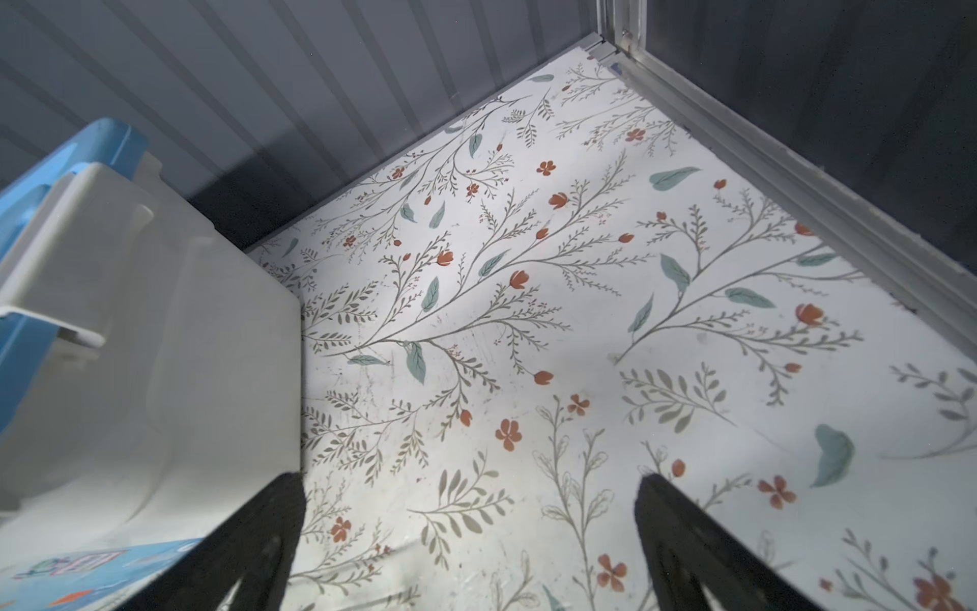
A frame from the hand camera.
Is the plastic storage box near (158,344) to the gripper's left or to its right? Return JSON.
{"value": "left"}
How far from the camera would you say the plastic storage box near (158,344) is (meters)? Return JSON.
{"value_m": 0.186}
